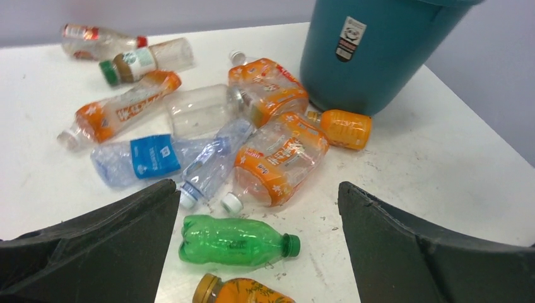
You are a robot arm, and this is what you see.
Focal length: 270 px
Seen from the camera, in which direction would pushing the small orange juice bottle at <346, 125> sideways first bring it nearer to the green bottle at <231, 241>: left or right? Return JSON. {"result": "left"}
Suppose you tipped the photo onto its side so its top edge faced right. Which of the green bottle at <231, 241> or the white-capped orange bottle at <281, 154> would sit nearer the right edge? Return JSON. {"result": "the white-capped orange bottle"}
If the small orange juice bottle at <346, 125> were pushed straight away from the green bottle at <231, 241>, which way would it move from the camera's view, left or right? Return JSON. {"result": "right"}
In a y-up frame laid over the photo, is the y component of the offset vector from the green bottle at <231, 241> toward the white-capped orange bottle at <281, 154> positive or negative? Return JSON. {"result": "positive"}
